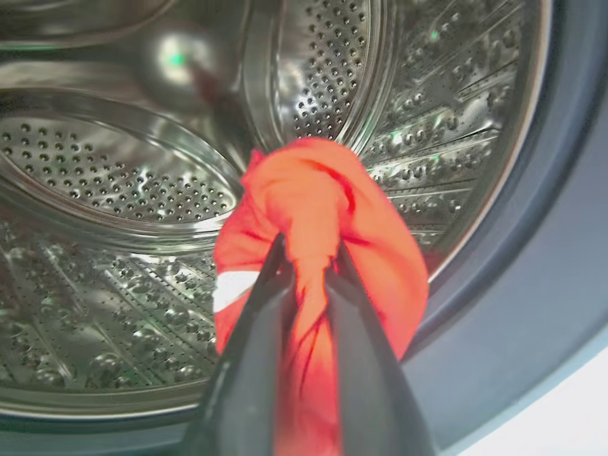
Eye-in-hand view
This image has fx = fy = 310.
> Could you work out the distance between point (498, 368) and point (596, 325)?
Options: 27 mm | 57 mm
57 mm
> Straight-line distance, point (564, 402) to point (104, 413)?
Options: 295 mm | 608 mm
295 mm
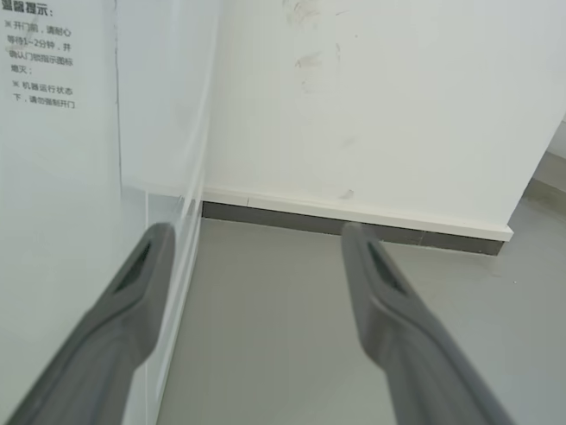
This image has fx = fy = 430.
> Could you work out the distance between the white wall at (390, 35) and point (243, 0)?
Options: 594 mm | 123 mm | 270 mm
270 mm
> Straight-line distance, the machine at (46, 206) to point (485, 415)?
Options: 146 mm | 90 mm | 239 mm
239 mm
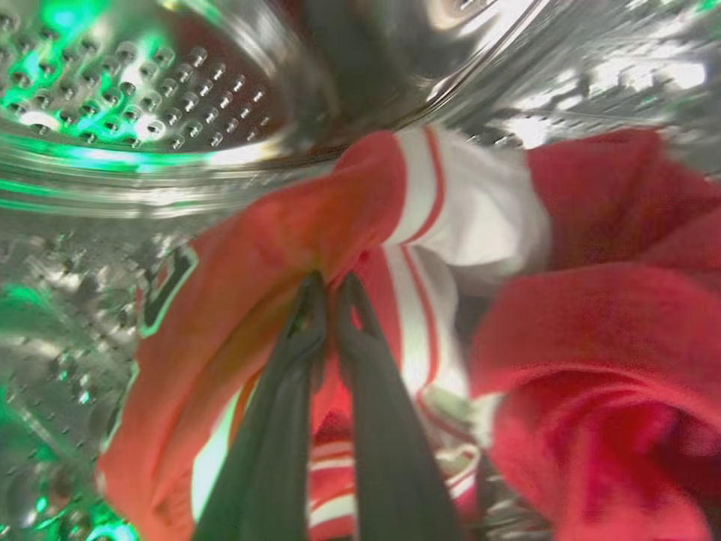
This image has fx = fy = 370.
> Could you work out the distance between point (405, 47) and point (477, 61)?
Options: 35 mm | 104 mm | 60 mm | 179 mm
60 mm
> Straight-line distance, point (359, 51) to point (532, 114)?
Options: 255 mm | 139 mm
139 mm
